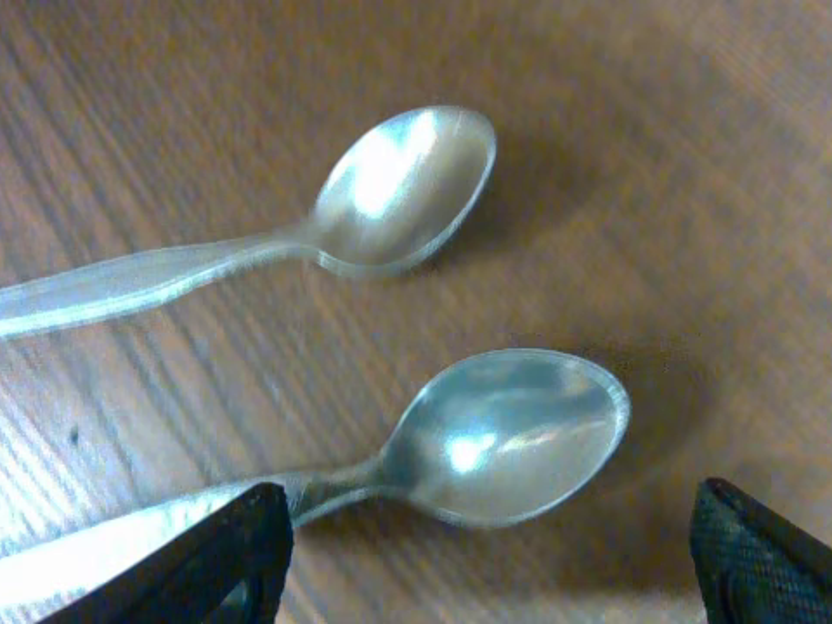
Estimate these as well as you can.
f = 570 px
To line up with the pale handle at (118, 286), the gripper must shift left.
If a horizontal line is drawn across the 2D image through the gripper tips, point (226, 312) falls above it.
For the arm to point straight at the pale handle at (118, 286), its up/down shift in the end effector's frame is 2.8 centimeters up.
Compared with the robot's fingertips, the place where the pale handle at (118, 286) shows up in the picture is higher.
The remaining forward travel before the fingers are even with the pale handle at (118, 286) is 3.1 centimeters.
